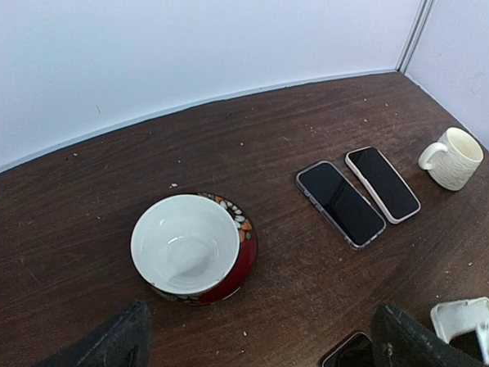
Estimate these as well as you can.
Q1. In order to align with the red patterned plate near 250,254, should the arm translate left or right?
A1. left

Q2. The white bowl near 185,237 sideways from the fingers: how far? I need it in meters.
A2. 0.093 to the left

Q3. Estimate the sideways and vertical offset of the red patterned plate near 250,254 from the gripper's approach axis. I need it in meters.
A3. 0.014 to the left, 0.132 down

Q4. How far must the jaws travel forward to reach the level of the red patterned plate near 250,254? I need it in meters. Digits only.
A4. 0.197

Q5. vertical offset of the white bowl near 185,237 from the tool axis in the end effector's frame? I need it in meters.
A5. 0.111 down

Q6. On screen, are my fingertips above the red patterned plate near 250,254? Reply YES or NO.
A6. NO

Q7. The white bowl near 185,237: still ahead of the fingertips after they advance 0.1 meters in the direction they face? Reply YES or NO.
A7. YES

